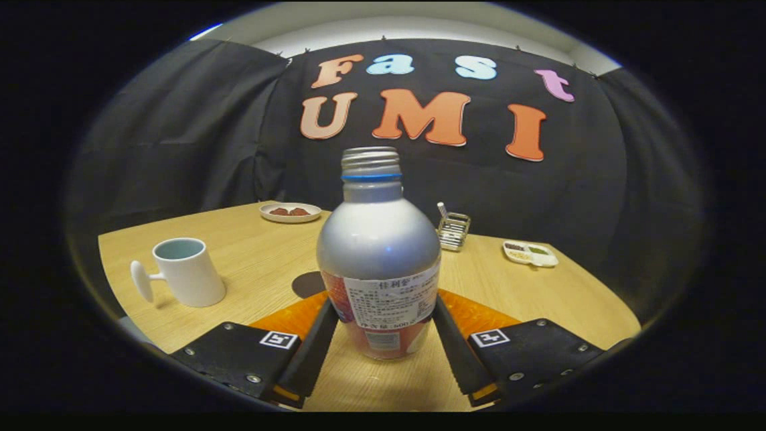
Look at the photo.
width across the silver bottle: 6.1 cm
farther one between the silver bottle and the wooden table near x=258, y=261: the wooden table
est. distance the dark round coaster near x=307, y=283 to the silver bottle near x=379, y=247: 28.4 cm
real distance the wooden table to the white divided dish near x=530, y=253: 65.9 cm
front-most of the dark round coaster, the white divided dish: the dark round coaster
